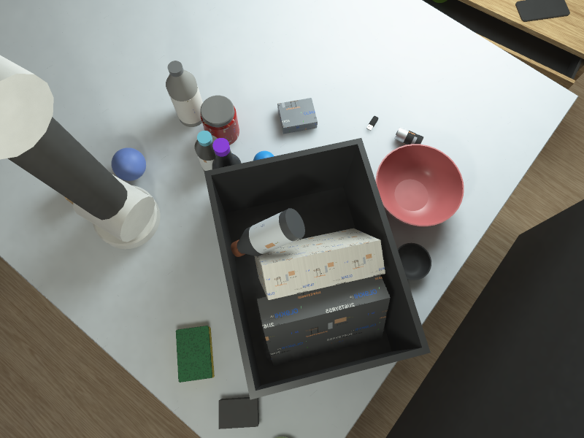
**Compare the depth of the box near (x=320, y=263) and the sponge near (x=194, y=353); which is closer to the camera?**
box

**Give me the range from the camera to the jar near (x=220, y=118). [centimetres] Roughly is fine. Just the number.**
100

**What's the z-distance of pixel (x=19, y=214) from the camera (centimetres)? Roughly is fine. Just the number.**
103

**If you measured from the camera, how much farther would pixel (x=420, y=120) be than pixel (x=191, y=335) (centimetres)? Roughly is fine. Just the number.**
20

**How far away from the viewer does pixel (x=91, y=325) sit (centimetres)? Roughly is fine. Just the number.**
96

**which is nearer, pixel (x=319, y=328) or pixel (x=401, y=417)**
pixel (x=319, y=328)

